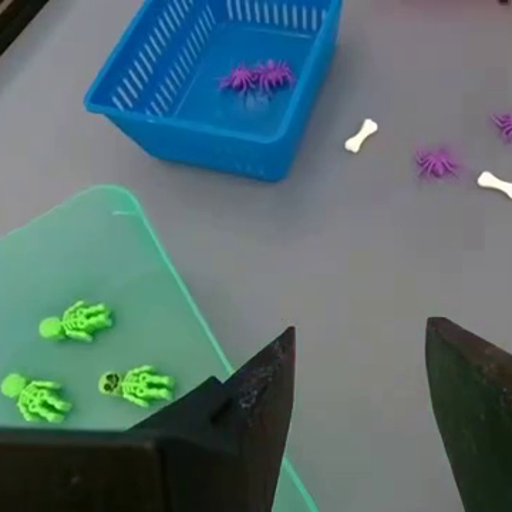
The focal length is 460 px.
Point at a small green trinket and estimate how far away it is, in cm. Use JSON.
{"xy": [142, 386], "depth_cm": 21.8}
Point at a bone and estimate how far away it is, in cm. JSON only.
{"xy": [370, 127], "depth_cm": 28.2}
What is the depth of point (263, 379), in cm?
7.2
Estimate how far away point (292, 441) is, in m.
0.215
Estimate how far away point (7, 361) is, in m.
0.238
